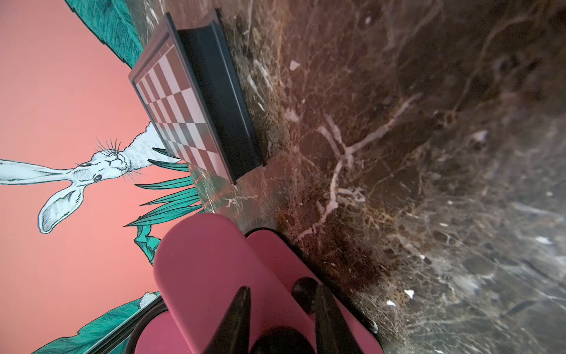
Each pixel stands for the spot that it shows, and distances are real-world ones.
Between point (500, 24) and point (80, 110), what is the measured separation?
500 millimetres

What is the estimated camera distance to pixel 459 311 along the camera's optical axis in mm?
118

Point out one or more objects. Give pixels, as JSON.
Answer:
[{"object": "small black round knob", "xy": [303, 294]}]

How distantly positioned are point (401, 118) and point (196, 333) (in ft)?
0.436

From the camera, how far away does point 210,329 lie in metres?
0.092

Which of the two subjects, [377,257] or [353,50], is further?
[377,257]

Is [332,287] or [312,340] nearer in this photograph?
[312,340]

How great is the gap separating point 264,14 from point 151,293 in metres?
0.850

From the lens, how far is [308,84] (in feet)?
0.399

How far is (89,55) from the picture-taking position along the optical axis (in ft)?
1.019

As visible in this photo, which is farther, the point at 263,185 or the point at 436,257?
the point at 263,185

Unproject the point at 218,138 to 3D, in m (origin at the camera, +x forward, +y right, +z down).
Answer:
(0.172, -0.054, -0.035)

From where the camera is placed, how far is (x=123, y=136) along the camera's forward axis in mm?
402

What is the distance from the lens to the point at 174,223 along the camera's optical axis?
602 millimetres

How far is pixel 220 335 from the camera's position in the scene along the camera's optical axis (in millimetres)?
65

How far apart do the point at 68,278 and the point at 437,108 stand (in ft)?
2.417

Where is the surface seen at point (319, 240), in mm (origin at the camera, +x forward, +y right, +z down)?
(196, 39, 54)

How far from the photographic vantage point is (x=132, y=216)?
1.645ft
